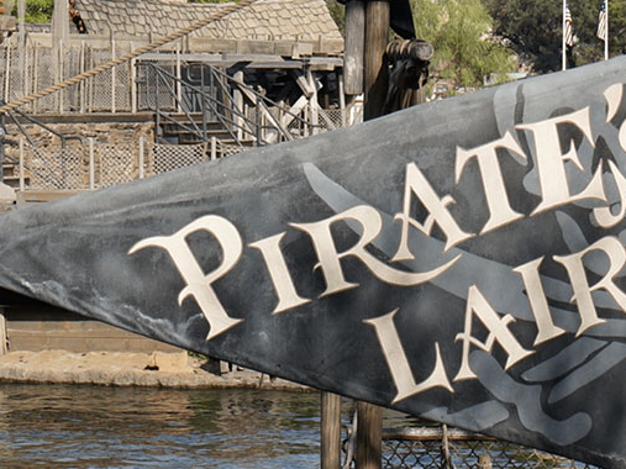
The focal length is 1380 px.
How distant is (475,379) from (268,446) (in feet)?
57.9

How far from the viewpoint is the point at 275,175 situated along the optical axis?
466cm

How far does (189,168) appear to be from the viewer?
4711 millimetres

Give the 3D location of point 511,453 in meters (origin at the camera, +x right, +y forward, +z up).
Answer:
(2.76, 19.16, -3.04)

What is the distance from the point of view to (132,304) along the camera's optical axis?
4547mm

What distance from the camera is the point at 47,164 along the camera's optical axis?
27740 mm

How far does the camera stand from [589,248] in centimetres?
466

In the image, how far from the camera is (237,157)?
15.5 feet

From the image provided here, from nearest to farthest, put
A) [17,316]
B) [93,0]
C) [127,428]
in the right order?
[127,428]
[17,316]
[93,0]

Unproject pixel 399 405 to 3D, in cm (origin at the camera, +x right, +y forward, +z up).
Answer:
(29, 459, -57)

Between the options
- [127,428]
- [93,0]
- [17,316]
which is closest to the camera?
[127,428]

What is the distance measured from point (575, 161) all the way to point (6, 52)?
27.9m

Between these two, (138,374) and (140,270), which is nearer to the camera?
(140,270)

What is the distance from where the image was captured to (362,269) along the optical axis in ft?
15.1

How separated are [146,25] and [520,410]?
37446 millimetres

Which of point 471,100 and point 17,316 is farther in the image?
point 17,316

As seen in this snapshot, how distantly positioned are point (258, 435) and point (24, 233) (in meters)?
18.6

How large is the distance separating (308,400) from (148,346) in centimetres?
381

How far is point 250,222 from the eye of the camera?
462cm

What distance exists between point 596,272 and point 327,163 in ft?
3.21

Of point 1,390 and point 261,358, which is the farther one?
point 1,390

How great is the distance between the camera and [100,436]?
74.2 ft

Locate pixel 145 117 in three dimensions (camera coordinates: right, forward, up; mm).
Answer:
(-3767, 31091, 2617)
